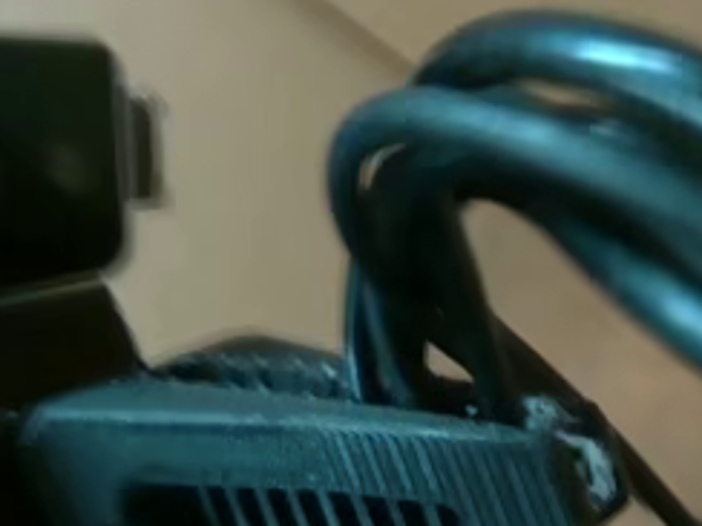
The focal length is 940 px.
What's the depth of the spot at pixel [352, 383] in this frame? 5.2 in
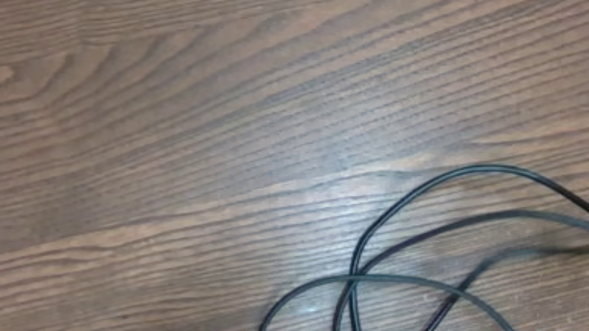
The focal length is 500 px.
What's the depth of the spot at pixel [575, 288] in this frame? 12.6 in
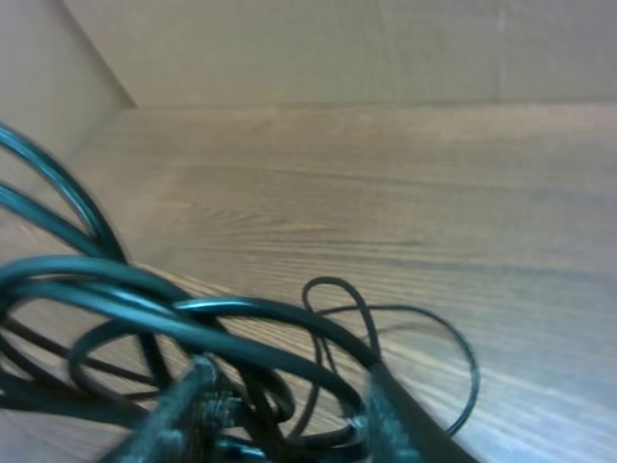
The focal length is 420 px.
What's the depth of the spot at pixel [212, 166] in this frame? 28.3 in
